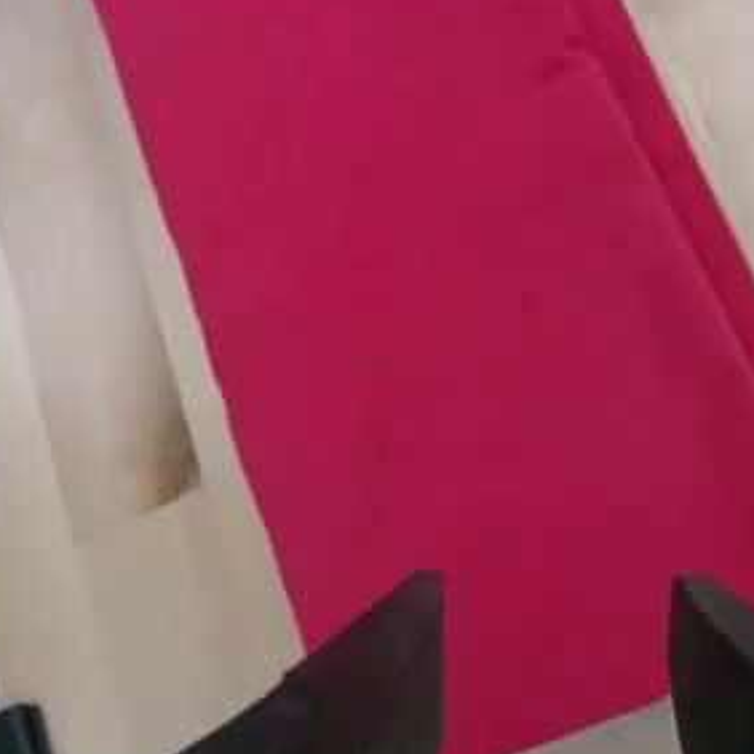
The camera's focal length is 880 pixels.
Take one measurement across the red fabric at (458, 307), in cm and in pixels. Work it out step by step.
Real span ≈ 12.1 cm
Edges: (224, 389), (719, 218)
Span in the image = √((719 - 224)² + (389 - 218)²) = 524 px
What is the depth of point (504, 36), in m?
0.188
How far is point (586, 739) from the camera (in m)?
0.179
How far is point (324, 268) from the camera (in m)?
0.204
